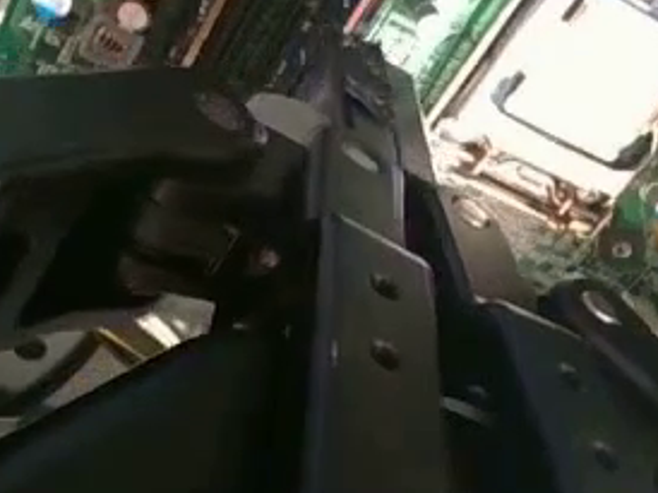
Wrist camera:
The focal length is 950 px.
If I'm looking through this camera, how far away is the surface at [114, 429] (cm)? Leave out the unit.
7.3
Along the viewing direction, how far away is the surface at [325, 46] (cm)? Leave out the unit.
15.3
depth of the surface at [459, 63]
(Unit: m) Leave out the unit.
0.205
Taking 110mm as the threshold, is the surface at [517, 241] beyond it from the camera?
Yep.
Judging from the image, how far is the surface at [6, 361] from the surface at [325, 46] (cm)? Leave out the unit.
16.6
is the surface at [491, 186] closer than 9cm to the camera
Nope.
